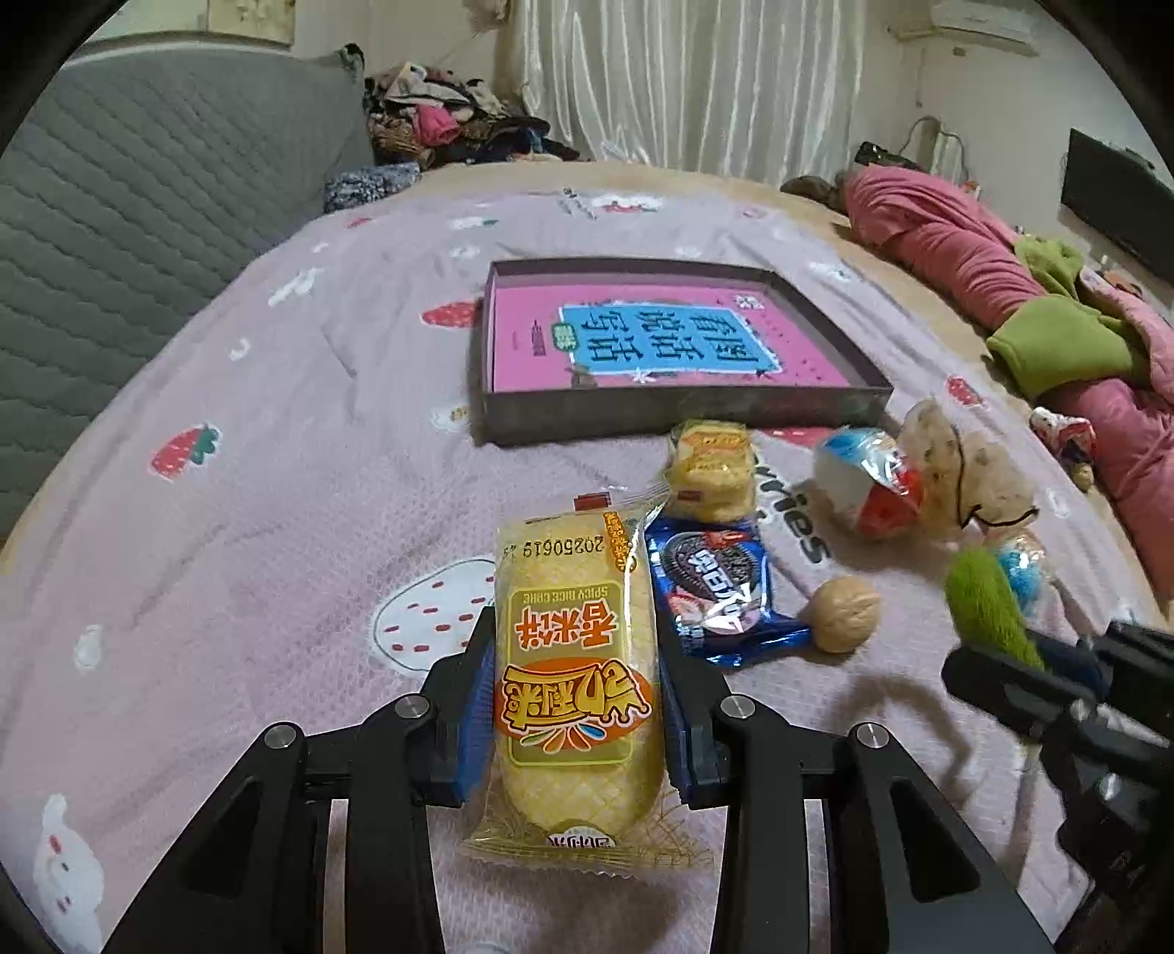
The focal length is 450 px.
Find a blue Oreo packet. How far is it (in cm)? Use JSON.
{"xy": [715, 580], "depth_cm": 17.7}
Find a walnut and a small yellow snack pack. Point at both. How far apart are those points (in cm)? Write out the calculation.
Walnut: at (844, 613), depth ≈ 16.0 cm
Small yellow snack pack: at (712, 466), depth ≈ 20.0 cm
Gap across the image ≈ 7.8 cm
Depth gap = 20.0 - 16.0 = 4.0 cm
Straight-line distance = √(gap across the image² + depth gap²) = √(7.8² + 4.0²) = 8.8 cm
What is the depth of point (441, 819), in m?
0.122
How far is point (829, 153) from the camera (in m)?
1.982
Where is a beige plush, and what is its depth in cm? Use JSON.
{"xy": [961, 462], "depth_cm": 16.2}
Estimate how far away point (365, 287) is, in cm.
40.8
